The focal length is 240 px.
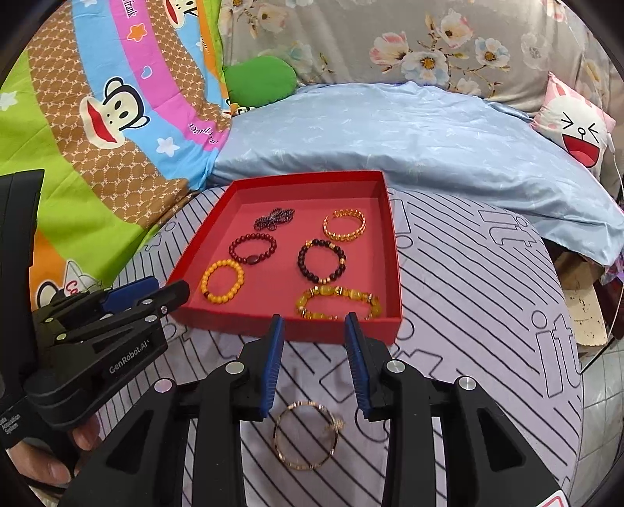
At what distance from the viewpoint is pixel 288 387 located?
0.19m

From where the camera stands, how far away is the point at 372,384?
7.1 centimetres

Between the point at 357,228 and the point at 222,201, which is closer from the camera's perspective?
the point at 357,228

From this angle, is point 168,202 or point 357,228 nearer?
point 357,228

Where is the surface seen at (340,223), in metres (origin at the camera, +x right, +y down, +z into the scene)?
(0.038, -0.054, 0.329)

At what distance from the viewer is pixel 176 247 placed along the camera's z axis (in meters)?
0.36

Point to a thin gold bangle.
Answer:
[306, 435]

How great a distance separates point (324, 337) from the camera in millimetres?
205

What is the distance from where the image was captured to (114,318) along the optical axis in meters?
0.09

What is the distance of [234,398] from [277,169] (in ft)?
1.53

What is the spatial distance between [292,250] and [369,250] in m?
0.10

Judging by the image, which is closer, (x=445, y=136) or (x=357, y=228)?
(x=357, y=228)

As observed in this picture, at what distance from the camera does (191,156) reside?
0.49m

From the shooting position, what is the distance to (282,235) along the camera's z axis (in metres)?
0.33

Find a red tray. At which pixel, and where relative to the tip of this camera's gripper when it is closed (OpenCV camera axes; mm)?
(392, 249), offset (78, -49, 105)

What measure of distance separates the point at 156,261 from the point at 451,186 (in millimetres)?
522

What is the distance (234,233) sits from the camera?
1.147ft

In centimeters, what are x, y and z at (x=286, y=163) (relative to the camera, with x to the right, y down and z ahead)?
(-5.4, -19.7, 45.5)

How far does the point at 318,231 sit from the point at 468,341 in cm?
22.8
